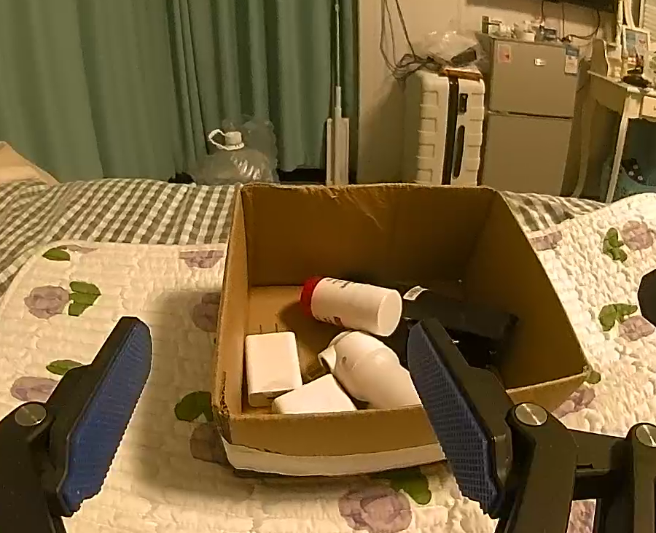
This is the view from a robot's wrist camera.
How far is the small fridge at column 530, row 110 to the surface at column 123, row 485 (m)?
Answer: 1.834
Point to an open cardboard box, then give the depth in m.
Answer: column 535, row 292, 0.303 meters
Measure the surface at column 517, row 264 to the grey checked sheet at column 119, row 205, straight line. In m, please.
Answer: 0.451
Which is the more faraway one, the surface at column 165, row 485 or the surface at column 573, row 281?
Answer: surface at column 573, row 281
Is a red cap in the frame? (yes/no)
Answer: yes
